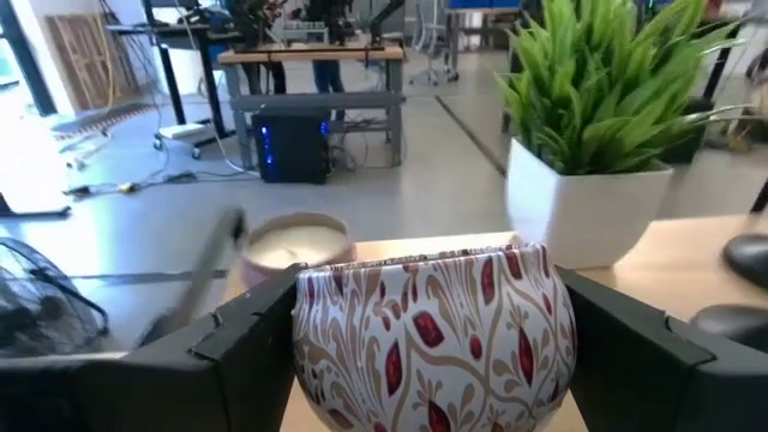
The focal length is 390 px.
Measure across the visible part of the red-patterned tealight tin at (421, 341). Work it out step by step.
Physical size ≈ 5.7 cm
Edges: (295, 347), (575, 335)
Size in pixels = √((575 - 295)² + (347 - 335)²) = 280 px
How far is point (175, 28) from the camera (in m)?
2.62
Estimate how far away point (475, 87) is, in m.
4.61
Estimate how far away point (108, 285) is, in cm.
165.0
